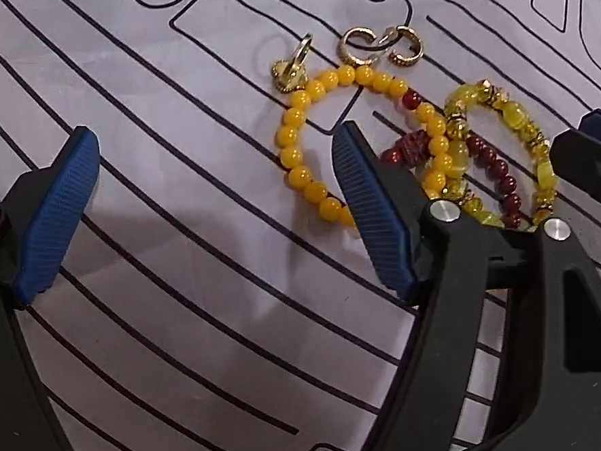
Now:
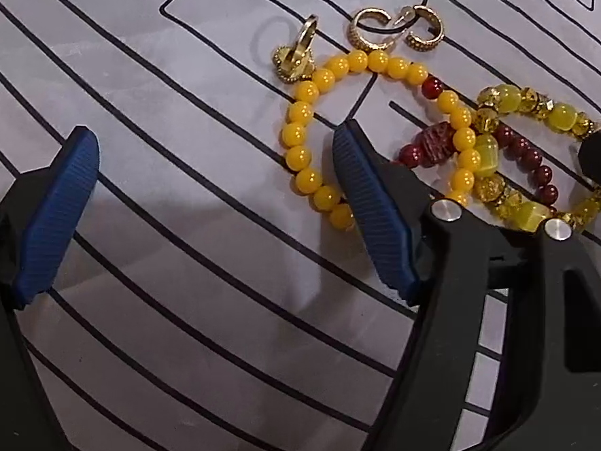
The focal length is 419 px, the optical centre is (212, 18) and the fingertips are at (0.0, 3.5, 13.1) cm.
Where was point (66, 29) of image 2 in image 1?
[83, 39]
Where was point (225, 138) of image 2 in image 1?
[229, 140]
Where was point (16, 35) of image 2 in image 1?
[36, 43]
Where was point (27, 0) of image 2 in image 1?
[44, 10]
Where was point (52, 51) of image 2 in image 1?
[70, 59]
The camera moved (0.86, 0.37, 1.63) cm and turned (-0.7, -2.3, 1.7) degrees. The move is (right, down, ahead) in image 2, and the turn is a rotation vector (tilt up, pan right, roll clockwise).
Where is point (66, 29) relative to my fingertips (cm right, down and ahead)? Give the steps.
Match in image 1: (83, 39)
Lens distortion: small
With the camera's turn undone = (83, 39) rotated by (0.7, 2.3, -1.7) degrees = (102, 37)
Shift in x = 102 - 66 = 36 px
Pixels from centre = 102 - 212 = -110 px
Depth = (focal length · move right - pixels from centre · move ahead) / shift = (419 · 0.86 - (-110) · 1.63) / 36 = (360.34 - (-179.3)) / 36 = 539.64 / 36 = 15.0 cm
Right of the camera ≈ -5.4 cm
Down from the camera ≈ 0.4 cm
Offset = (right, down, depth) - fingertips = (-5.4, 0.4, 15.0) - (0.0, 3.5, 13.1) = (-5.4, -3.1, 1.9) cm
Would the fingertips close on that exact spot? no
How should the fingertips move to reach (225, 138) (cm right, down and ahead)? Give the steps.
Match in image 1: (229, 140)
Lens distortion: small
With the camera's turn undone = (229, 140) rotated by (0.7, 2.3, -1.7) degrees = (249, 134)
Shift in x = 249 - 225 = 24 px
Pixels from centre = 249 - 212 = 37 px
Depth = (focal length · move right - pixels from centre · move ahead) / shift = (419 · 0.86 - 37 · 1.63) / 24 = (360.34 - 60.31) / 24 = 300.03 / 24 = 12.5 cm
Right of the camera = (x - centre x) · depth / focal length = (225 - 212) · 12.5 / 419 = 0.4 cm
Down from the camera = (y - centre y) · depth / focal length = (138 - 18) · 12.5 / 419 = 3.6 cm
Offset = (right, down, depth) - fingertips = (0.4, 3.6, 12.5) - (0.0, 3.5, 13.1) = (0.4, 0.1, -0.6) cm
Would the fingertips close on that exact spot? yes
